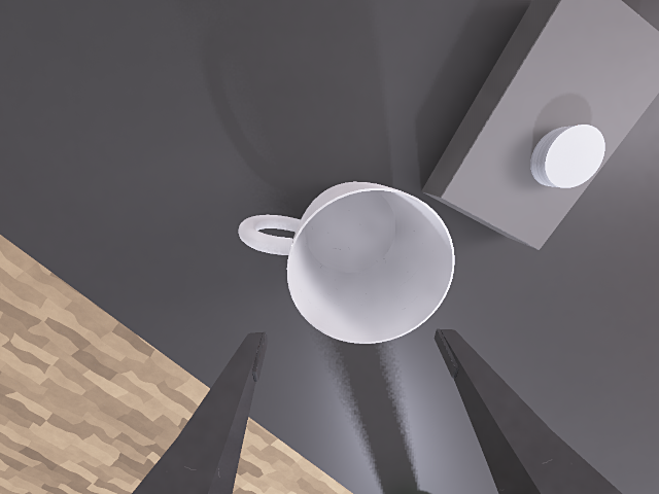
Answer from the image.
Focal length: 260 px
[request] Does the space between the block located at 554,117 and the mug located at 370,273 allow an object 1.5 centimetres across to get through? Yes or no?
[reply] Yes.
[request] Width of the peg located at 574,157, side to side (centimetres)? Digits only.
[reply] 3.8
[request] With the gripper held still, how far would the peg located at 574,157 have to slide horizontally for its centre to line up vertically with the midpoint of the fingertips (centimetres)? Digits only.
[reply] 16.9
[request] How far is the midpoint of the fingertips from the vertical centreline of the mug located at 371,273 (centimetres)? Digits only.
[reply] 2.5
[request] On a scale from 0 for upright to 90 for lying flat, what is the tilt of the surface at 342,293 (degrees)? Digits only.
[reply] 4
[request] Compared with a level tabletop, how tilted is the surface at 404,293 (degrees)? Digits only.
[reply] 88
